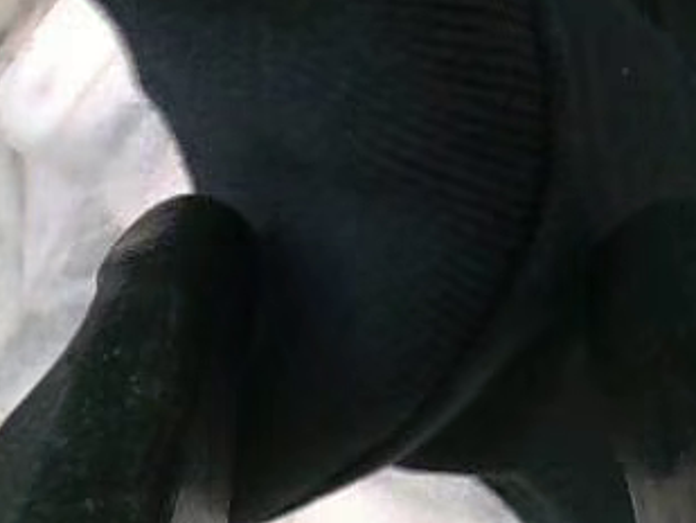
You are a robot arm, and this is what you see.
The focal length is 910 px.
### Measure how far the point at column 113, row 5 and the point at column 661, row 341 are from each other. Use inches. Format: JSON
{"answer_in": 2.3}

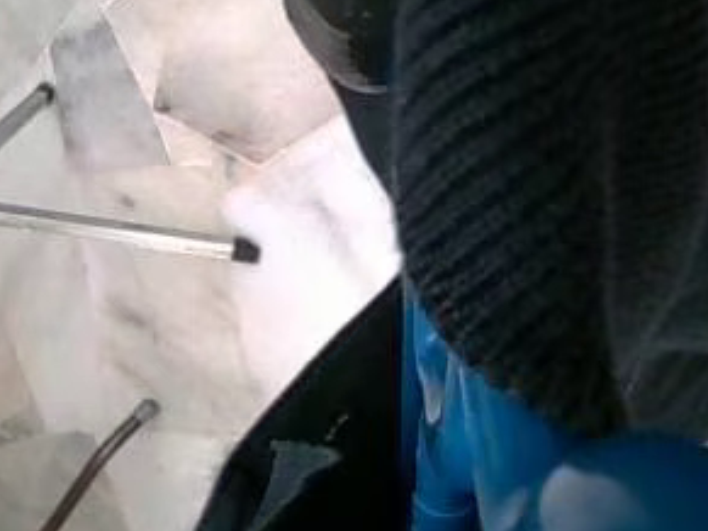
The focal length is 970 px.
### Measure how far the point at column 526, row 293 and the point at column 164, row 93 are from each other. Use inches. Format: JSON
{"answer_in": 47.4}

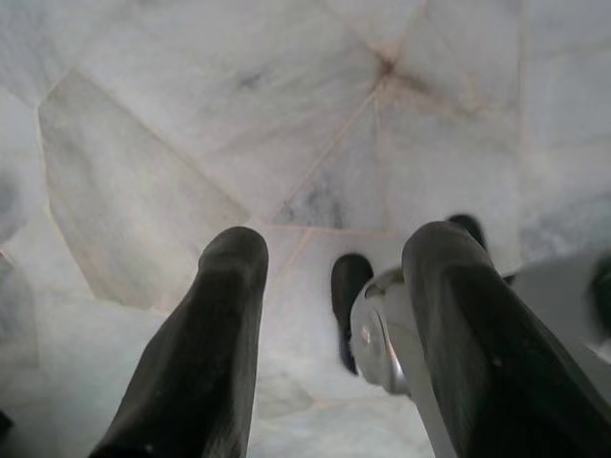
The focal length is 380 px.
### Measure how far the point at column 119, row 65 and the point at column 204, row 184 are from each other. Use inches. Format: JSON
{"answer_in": 8.3}

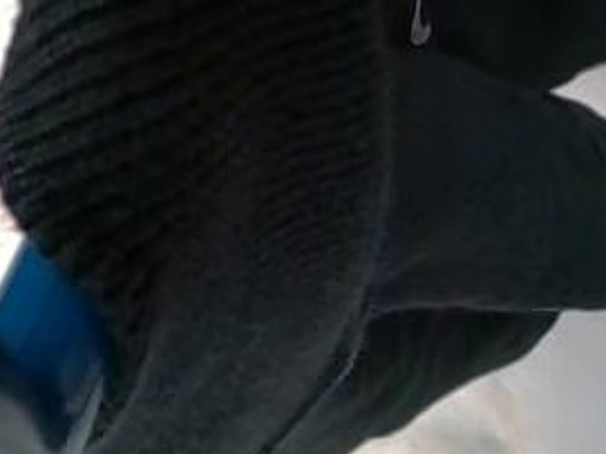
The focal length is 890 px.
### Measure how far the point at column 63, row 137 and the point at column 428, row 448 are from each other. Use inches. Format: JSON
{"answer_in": 27.5}

